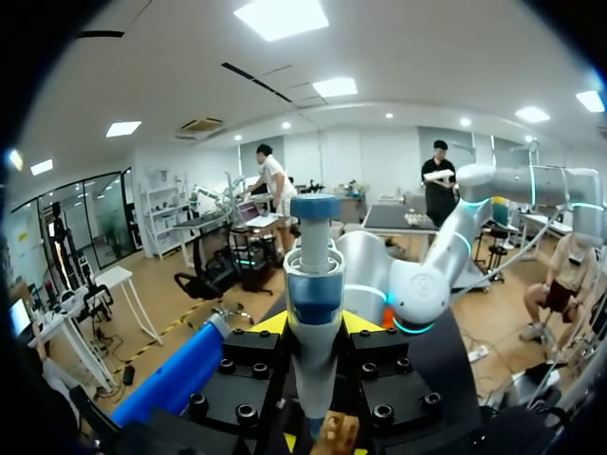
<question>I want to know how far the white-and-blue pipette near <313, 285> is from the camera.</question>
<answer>8.9 cm.</answer>
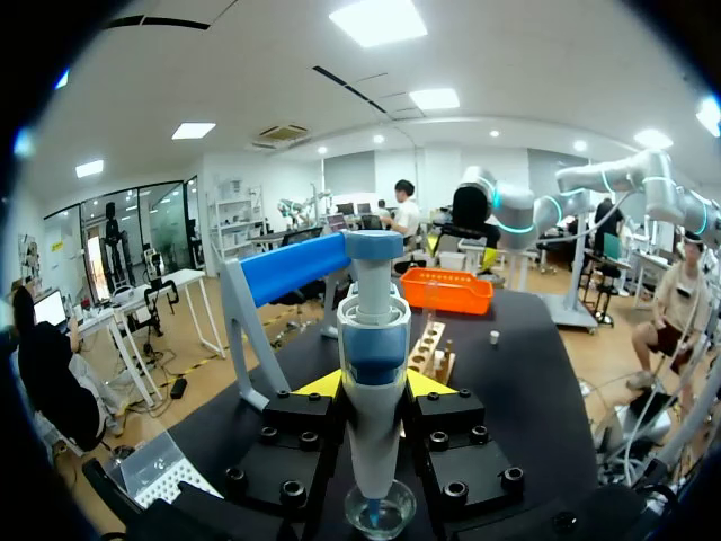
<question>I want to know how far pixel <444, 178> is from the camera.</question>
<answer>488.0 cm.</answer>
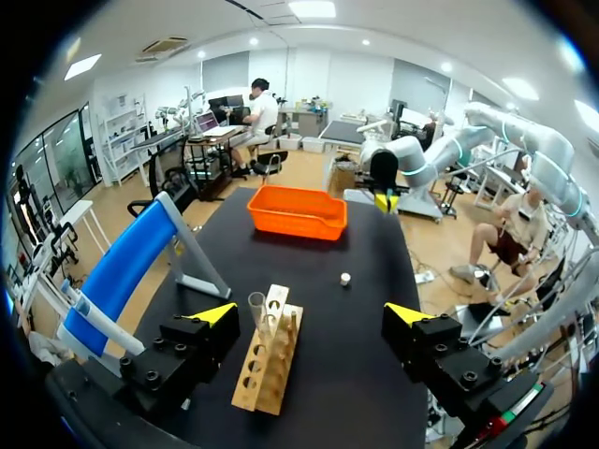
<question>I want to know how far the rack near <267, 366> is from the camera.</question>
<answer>26.0 cm.</answer>
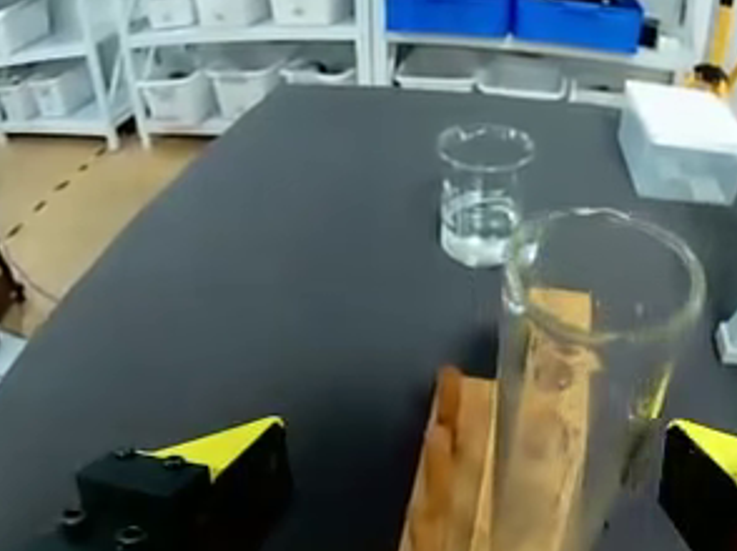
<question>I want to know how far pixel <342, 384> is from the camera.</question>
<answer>30.0 cm.</answer>
